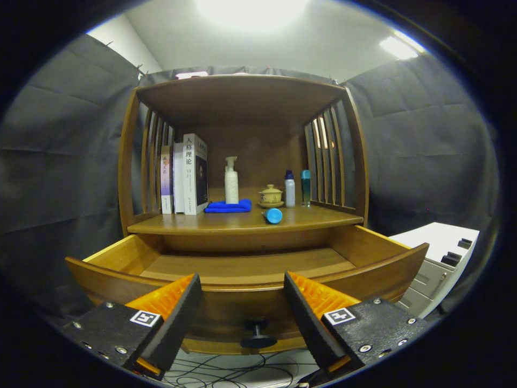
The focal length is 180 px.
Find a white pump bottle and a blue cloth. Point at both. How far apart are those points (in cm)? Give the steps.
White pump bottle: at (231, 174), depth ≈ 54.8 cm
Blue cloth: at (217, 206), depth ≈ 50.8 cm
Difference in the image plane ≈ 12.2 cm
Depth difference = 54.8 - 50.8 = 4.0 cm
Distance = sqrt(difference in the image plane^2 + depth difference^2) = sqrt(12.2^2 + 4.0^2) = 12.8 cm
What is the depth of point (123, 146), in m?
0.288
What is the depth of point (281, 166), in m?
0.658
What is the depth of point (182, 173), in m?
0.475
